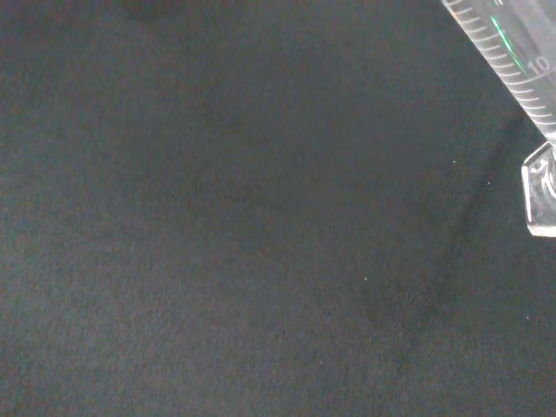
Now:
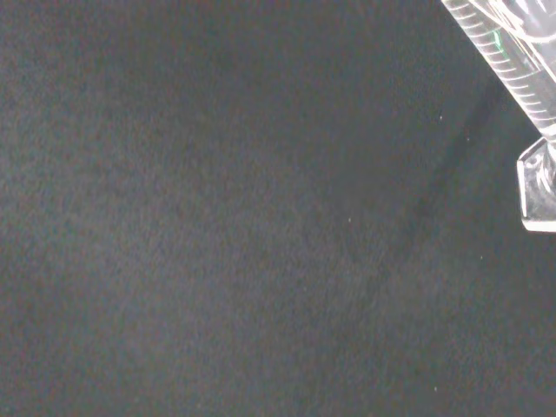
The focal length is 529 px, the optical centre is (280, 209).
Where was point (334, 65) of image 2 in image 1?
[338, 119]
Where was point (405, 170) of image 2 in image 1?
[422, 219]
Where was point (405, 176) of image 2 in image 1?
[423, 226]
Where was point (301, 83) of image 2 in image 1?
[306, 138]
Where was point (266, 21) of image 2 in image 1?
[270, 84]
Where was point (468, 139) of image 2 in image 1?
[488, 183]
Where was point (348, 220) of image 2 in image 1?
[365, 276]
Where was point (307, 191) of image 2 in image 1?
[317, 246]
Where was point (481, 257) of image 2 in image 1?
[525, 316]
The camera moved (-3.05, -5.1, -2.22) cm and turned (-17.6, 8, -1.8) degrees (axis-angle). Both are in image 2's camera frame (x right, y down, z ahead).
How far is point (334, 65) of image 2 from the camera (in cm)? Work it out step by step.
Match in image 1: (338, 119)
Lens distortion: small
Without the rotation = (338, 119) rotated by (17.6, -8, 1.8) degrees = (271, -62)
Disparity in y = -62 - 65 = -127 px
Pixels from centre = -62 - 209 = -271 px
Depth = (focal length * move down - pixels from centre * move ahead) / disparity = (529 * (-5.1) - (-271) * (-2.22)) / (-127) = (-2697.9 - 601.62) / (-127) = -3299.52 / (-127) = 26.0 cm
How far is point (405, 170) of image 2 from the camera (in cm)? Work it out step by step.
Match in image 1: (422, 219)
Lens distortion: small
Without the rotation = (422, 219) rotated by (17.6, -8, 1.8) degrees = (351, 57)
Disparity in y = 57 - 170 = -113 px
Pixels from centre = 57 - 209 = -152 px
Depth = (focal length * move down - pixels from centre * move ahead) / disparity = (529 * (-5.1) - (-152) * (-2.22)) / (-113) = (-2697.9 - 337.44) / (-113) = -3035.34 / (-113) = 26.9 cm
